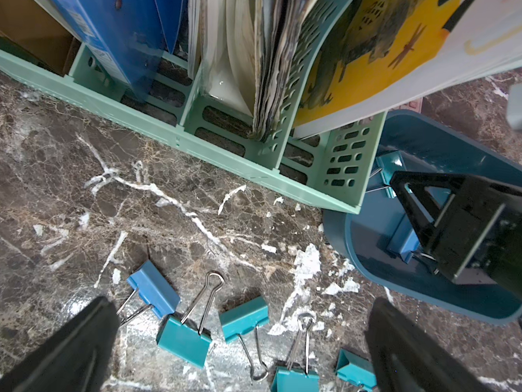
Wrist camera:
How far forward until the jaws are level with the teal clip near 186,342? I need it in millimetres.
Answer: Roughly 94 millimetres.
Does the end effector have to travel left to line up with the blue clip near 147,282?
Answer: yes
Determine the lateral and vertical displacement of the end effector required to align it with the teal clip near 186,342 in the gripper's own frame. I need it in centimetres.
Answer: Go 5.2 centimetres left and 17.9 centimetres down.
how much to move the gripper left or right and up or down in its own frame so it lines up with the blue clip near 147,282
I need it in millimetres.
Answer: You'd move 86 millimetres left and 118 millimetres down.
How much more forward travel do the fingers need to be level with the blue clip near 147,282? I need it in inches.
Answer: Approx. 4.4 inches.
